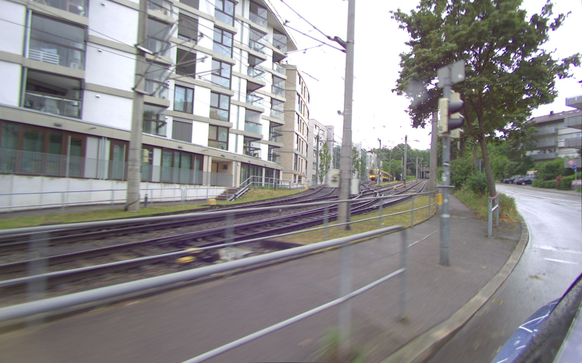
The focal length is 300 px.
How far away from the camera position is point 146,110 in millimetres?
22833

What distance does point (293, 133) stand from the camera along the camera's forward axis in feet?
139

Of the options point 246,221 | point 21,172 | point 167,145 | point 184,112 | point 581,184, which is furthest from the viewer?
point 581,184

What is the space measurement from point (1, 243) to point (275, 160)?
99.7ft

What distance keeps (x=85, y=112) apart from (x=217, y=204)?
994 cm

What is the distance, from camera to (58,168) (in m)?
13.6

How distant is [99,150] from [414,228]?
17142 millimetres

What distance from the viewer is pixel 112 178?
51.4 feet

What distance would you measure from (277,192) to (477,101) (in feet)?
49.7

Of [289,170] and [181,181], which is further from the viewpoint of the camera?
[289,170]

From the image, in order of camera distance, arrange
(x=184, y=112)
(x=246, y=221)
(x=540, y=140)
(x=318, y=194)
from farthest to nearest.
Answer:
(x=540, y=140)
(x=318, y=194)
(x=184, y=112)
(x=246, y=221)

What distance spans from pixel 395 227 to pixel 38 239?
30.3ft

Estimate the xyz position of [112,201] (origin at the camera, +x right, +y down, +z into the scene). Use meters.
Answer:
(-9.11, 1.20, 15.70)

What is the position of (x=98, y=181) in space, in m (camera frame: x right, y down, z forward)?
(-9.48, 0.19, 15.08)

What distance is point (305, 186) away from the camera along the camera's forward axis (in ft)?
109

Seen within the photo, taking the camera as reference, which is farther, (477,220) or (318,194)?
(318,194)

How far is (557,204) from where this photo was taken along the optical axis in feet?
57.9

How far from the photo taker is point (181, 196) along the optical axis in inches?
770

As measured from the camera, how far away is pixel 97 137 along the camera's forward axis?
17.2 m

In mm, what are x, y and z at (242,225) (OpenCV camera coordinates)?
(-1425, 1464, 9711)

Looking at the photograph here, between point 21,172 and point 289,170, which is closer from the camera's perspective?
point 21,172

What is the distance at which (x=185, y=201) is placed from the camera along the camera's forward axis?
1965cm

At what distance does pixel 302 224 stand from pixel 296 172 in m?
33.9
